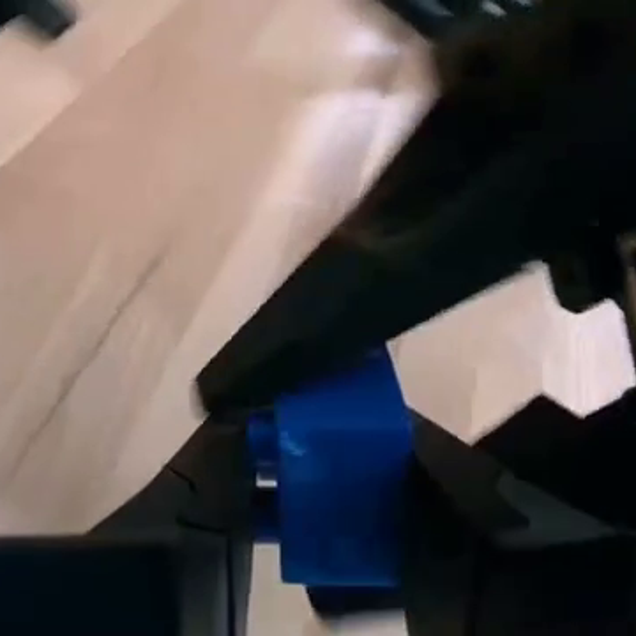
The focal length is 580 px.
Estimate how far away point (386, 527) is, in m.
0.083
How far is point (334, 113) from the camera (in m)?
0.355
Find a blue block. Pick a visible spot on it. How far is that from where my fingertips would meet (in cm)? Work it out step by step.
Where the fingertips would meet: at (318, 418), depth ≈ 10.9 cm
Blue block: at (340, 463), depth ≈ 8.1 cm
Forward = object depth - fingertip depth = 8.1 - 10.9 = -2.8 cm
Right of the fingertips ≈ 0.0 cm
Down from the fingertips ≈ 0.2 cm
Straight-line distance = sqrt(forward^2 + right^2 + down^2) = sqrt((-2.8)^2 + 0.0^2 + 0.2^2) = 2.8 cm
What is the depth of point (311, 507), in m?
0.082
